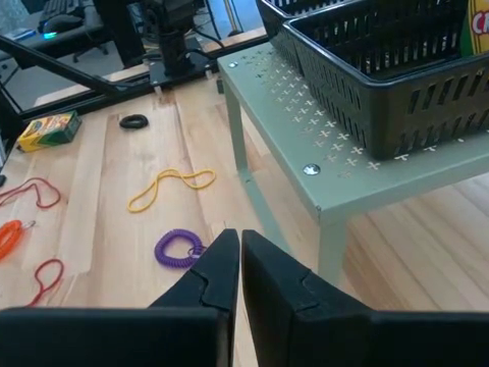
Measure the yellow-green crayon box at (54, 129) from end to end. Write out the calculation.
Physical size ≈ 11.4 cm
Edges: (18, 138), (80, 124)
Size in the image = sqrt((80 - 18)^2 + (138 - 124)^2) = 64 px
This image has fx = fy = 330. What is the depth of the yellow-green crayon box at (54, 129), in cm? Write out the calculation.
Depth = focal length * physical size / size in the image = 330 * 11.4 / 64 = 58.8 cm
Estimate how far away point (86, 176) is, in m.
0.51
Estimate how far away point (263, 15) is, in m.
0.28
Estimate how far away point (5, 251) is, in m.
0.42
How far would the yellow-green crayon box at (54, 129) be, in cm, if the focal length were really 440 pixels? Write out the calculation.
Depth = focal length * physical size / size in the image = 440 * 11.4 / 64 = 78.4 cm
